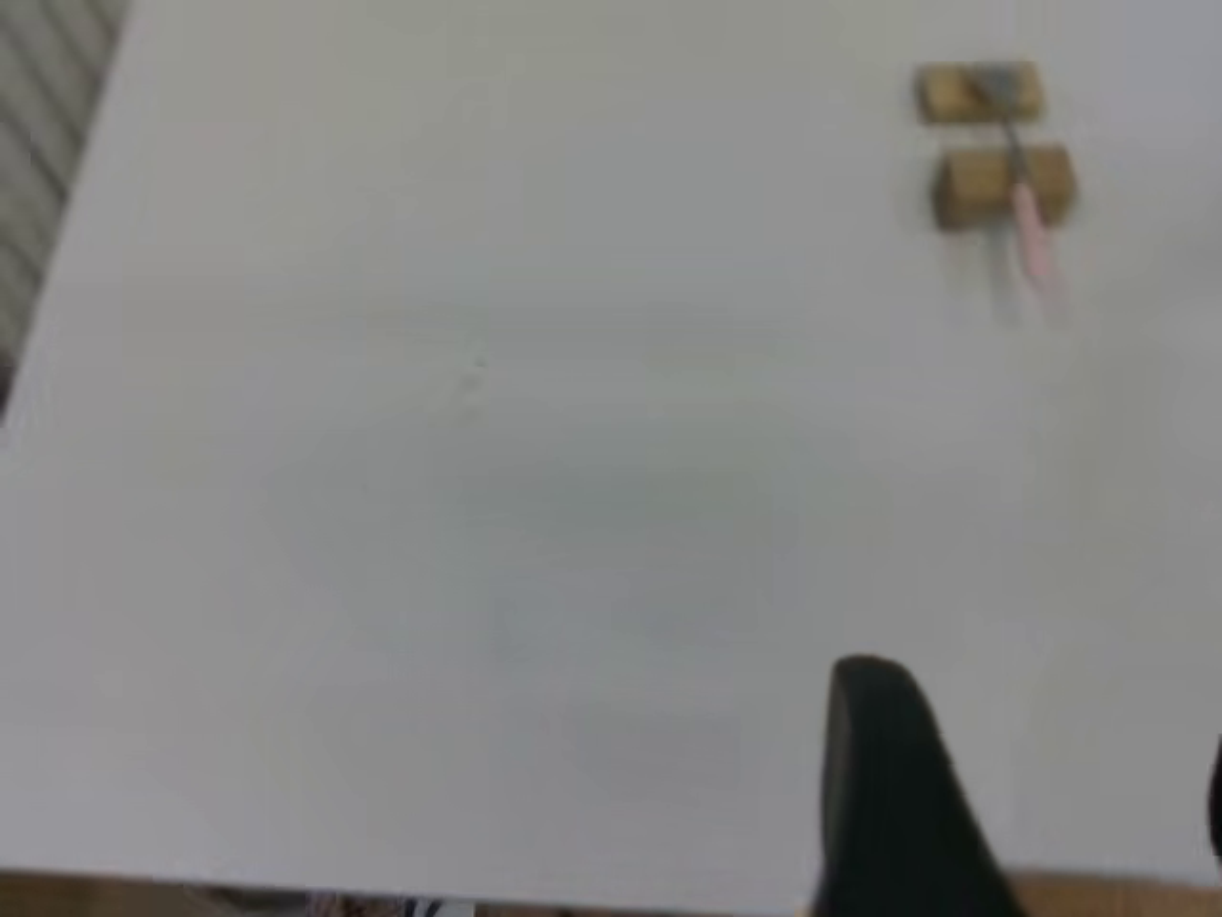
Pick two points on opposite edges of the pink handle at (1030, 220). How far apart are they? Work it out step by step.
Actual size ≈ 5.3 cm
Endpoints: (1024, 181), (1043, 290)
Apparent size = √((1043 - 1024)² + (290 - 181)²) = 111 px
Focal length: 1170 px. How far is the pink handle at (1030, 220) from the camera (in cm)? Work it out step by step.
Distance = focal length · actual size / apparent size = 1170 · 5.3 / 111 = 55.9 cm
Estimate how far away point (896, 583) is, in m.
0.504
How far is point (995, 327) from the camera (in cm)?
56.0
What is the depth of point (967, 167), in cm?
56.7
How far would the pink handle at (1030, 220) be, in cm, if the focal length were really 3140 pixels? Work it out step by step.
Distance = focal length · actual size / apparent size = 3140 · 5.3 / 111 = 149.9 cm
